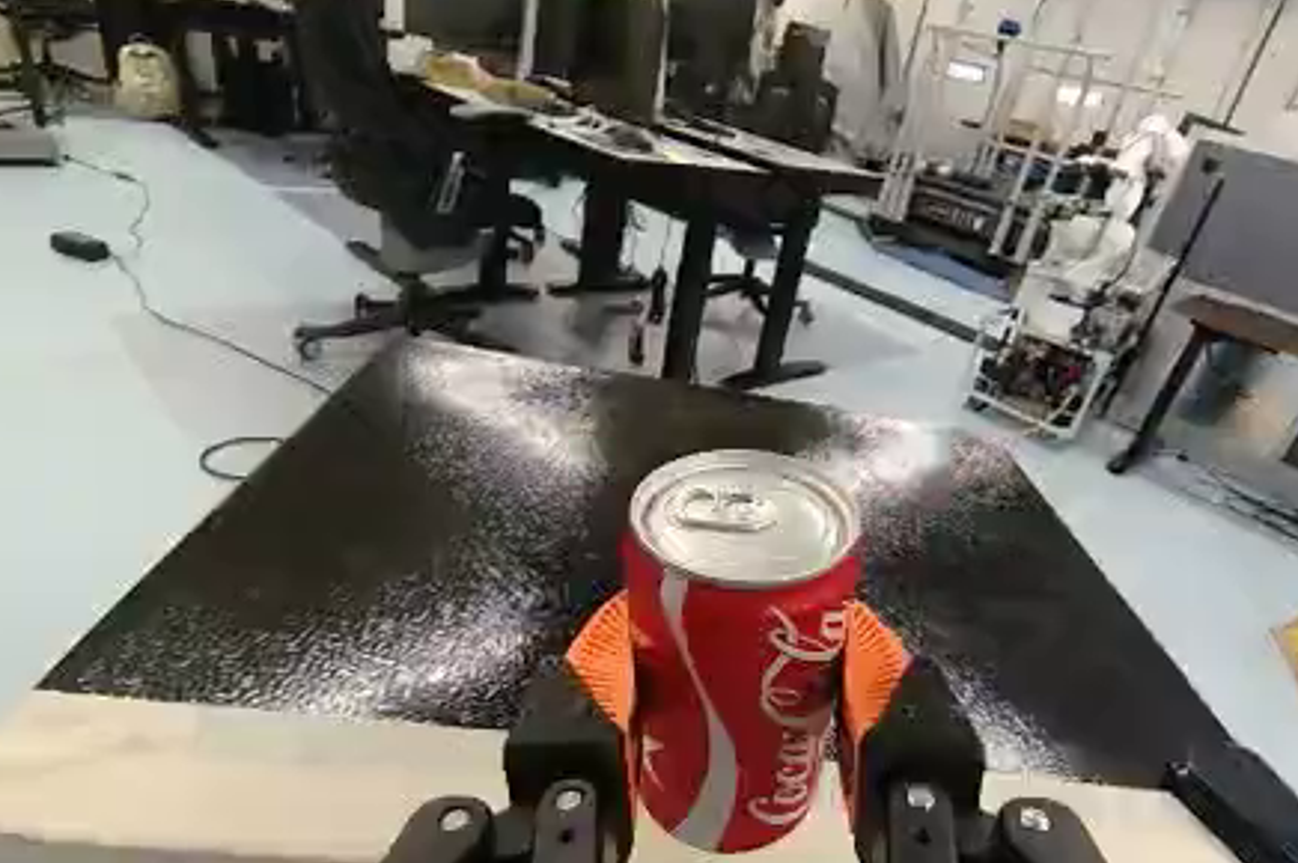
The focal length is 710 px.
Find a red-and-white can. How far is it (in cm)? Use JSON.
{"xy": [742, 543], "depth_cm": 17.4}
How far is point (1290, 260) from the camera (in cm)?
272.0
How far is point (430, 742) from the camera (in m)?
0.25
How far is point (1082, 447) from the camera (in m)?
2.93
